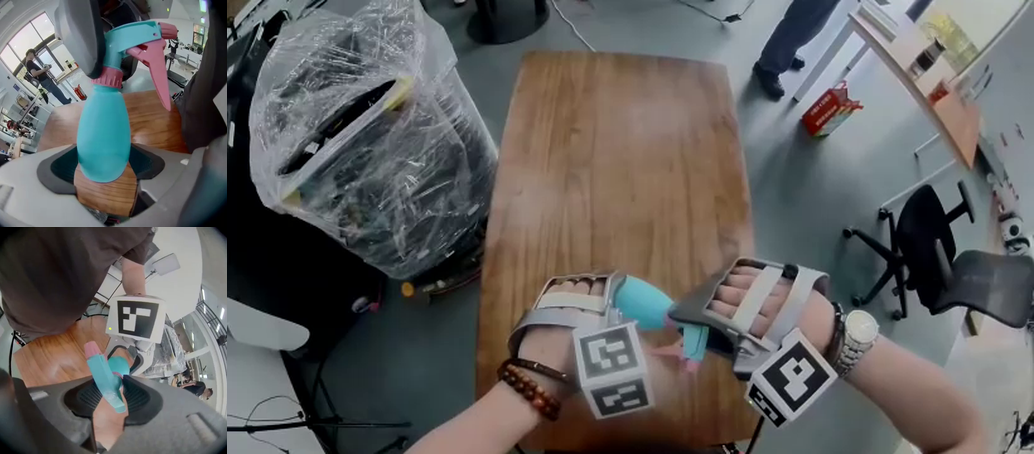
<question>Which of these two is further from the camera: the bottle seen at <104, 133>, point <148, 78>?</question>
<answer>point <148, 78></answer>
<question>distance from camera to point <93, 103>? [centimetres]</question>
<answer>7.5 centimeters</answer>
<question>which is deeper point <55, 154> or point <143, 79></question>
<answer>point <143, 79></answer>
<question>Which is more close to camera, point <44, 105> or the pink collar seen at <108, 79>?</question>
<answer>the pink collar seen at <108, 79></answer>
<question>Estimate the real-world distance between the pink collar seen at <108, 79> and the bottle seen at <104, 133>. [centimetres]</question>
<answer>5.7 centimeters</answer>
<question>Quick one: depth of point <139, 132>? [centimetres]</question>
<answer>27.2 centimeters</answer>
